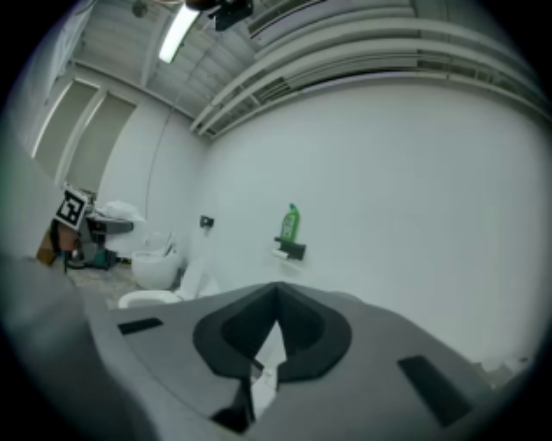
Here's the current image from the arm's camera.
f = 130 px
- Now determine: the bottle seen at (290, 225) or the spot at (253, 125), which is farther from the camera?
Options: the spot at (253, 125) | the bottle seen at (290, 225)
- the spot at (253, 125)
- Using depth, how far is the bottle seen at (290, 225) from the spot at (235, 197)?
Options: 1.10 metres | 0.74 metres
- 0.74 metres
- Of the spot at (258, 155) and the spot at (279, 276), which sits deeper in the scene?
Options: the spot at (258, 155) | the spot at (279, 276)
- the spot at (258, 155)
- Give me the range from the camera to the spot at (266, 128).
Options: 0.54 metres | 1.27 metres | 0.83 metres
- 1.27 metres
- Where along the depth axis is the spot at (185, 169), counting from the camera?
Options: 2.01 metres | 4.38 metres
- 2.01 metres
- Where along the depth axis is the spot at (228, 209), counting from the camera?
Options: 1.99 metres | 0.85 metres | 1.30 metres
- 1.30 metres
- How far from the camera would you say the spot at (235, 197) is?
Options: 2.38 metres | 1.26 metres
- 1.26 metres
